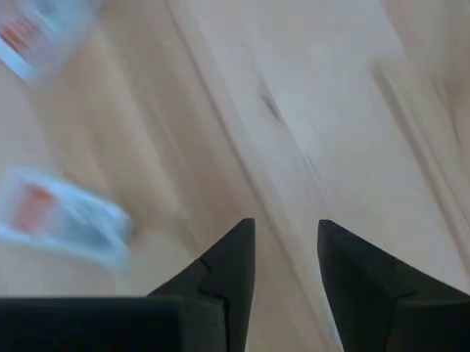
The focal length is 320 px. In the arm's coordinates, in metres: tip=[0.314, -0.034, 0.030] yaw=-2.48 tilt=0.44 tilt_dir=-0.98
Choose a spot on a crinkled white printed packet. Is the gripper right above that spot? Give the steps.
Crinkled white printed packet: pixel (46, 215)
Spot straight below the gripper: (276, 223)
Error right in the picture: about -0.105 m
Error up in the picture: about 0.003 m
Picture right, in the arm's axes = (cos(yaw), sin(yaw)) = (cos(-2.48), sin(-2.48)) = (-0.789, -0.614)
Picture up, in the arm's axes = (-sin(yaw), cos(yaw)) = (0.614, -0.789)
Move = error right * picture right + error up * picture up = -0.105 * (-0.789, -0.614) + 0.003 * (0.614, -0.789) = (0.085, 0.062) m
Goal = tip + move = (0.314, -0.034) + (0.085, 0.062) = (0.399, 0.028) m
Distance to move = sqrt(0.085^2 + 0.062^2) = 0.105 m
Lined up (within 0.02 m)? 0.105 >= 0.02, so no
